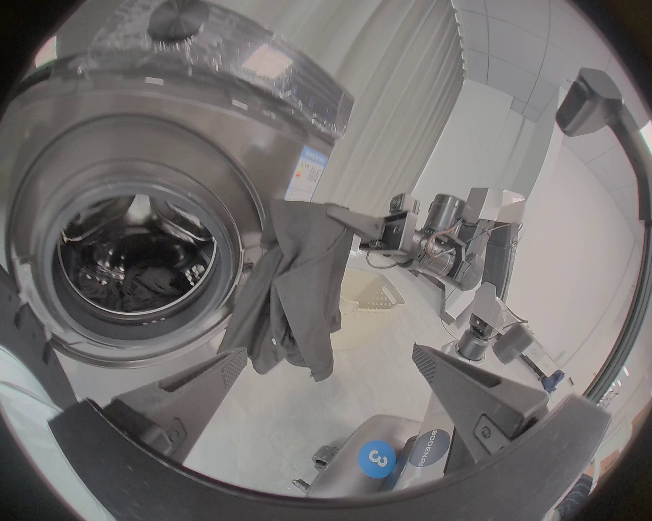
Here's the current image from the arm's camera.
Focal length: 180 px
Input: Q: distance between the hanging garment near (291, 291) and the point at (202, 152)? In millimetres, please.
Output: 197
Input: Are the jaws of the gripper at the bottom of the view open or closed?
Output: Wide open
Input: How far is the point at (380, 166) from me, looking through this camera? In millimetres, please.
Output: 1213
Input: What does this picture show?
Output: A robot arm holds up a dark grey piece of cloth beside an open front-loading washing machine, seen past the jaws of another gripper.
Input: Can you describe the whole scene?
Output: A front-loading washing machine with dark fabric inside its drum stands on the left, in front of a pale curtain. Next to it, a robot arm reaches in from the right and holds a dark grey cloth above a pale floor, with a cream-coloured basket behind the cloth. The jaws of the camera's own gripper show at the bottom of the round, fisheye-style view.
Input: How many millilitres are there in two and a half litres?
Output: 2,500 millilitres
